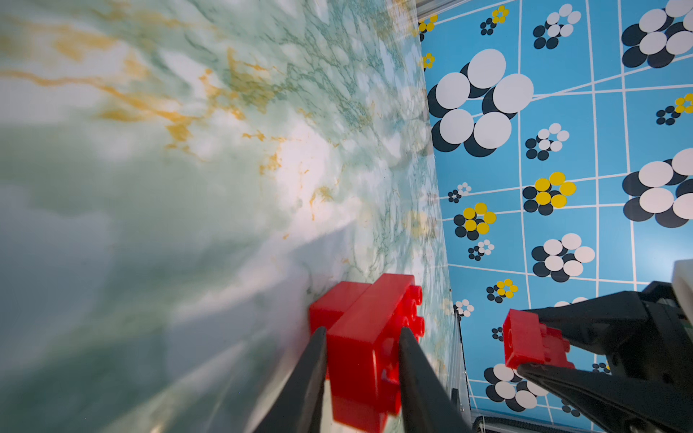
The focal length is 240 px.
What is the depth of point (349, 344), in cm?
8.2
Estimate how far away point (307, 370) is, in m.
0.071
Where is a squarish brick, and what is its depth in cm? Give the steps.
Location: (332, 307)
Edge pixels: (310, 328), (352, 282)
Size in pixels = sqrt((352 - 310)**2 + (328 - 282)**2) = 62 px
True size ~ 3.0 cm
Distance from the camera = focal length * true size / size in pixels = 240 * 3.0 / 62 = 11.6 cm
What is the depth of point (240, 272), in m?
0.081
